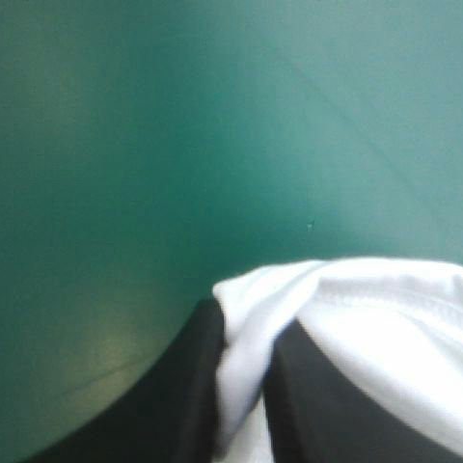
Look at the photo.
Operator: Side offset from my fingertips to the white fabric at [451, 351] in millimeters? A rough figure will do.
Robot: 64 mm to the right.
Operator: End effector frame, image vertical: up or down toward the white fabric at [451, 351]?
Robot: Down.
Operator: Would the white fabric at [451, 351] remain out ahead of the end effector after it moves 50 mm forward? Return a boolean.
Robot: False
